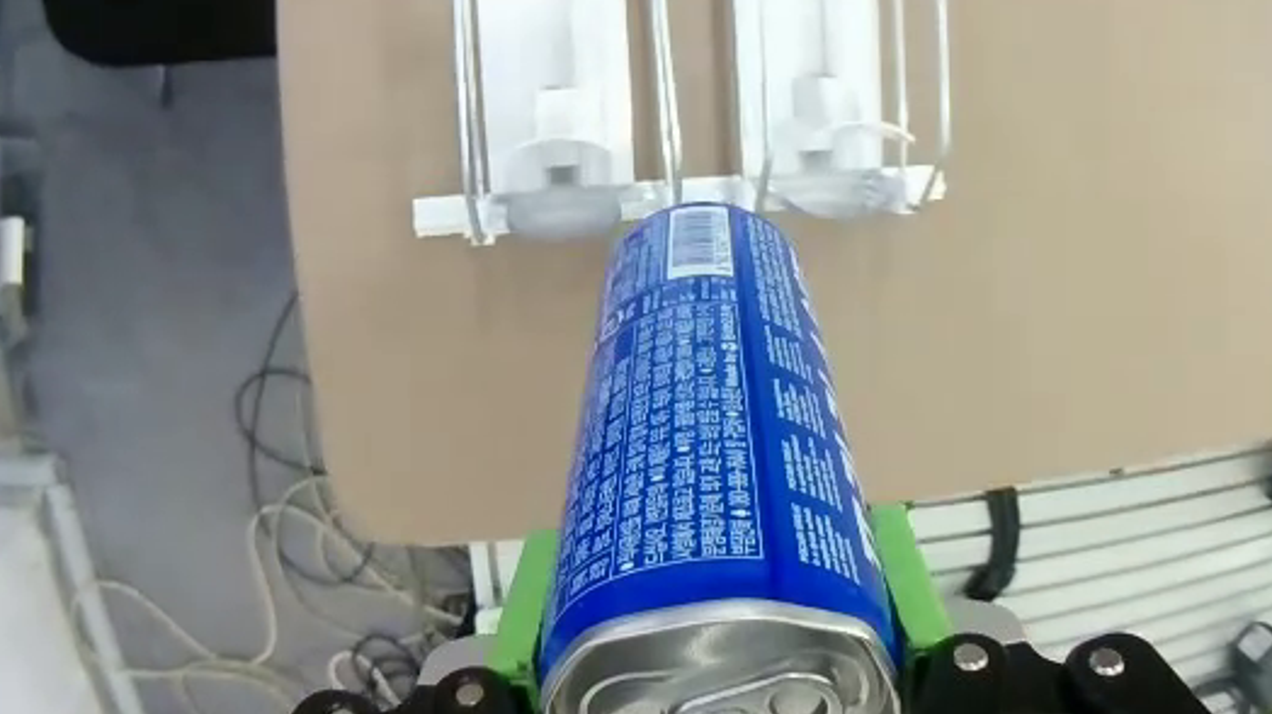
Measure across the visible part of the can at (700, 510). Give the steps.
True span ≈ 4.4 cm
Opposite edges: (566, 510), (862, 510)
Span in pixels = 862 − 566 = 296 px
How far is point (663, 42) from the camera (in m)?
0.38
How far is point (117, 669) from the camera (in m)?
1.31
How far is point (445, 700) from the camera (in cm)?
10.0
